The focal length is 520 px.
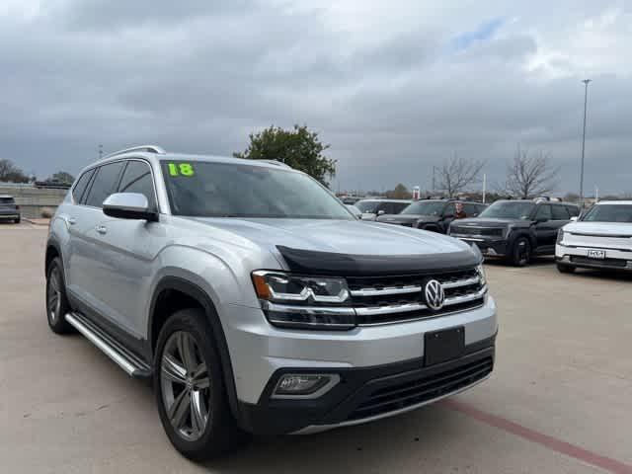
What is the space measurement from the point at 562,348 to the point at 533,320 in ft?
4.19

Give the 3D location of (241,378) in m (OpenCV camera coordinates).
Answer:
(-0.34, 0.65, 2.37)

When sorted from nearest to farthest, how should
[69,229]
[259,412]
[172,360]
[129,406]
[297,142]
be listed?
[259,412], [172,360], [129,406], [69,229], [297,142]

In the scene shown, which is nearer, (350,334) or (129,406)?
(350,334)

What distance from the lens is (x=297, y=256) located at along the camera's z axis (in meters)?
2.41

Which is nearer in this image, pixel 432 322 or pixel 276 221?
pixel 432 322

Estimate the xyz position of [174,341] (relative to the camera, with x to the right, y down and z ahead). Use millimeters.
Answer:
(-790, 581, 2891)

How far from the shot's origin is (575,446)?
318 centimetres

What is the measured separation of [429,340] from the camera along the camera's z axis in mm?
2598

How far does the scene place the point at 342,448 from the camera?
302cm

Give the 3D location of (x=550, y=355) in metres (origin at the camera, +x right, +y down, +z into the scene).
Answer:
(2.31, 1.16, 5.11)

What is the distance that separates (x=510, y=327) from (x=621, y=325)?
1.54 metres

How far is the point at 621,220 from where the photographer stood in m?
11.0

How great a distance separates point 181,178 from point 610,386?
3.81 metres

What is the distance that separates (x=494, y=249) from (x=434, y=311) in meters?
10.4

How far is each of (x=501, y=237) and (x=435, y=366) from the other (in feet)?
34.5

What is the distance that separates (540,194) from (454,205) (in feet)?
98.3

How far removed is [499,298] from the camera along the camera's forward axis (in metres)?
8.08

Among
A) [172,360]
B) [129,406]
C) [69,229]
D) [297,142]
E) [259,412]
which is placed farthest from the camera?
[297,142]

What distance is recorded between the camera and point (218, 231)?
2.77 m

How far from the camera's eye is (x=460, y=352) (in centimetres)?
279

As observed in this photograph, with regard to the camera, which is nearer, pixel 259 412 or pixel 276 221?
pixel 259 412

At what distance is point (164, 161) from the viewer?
3.77 m
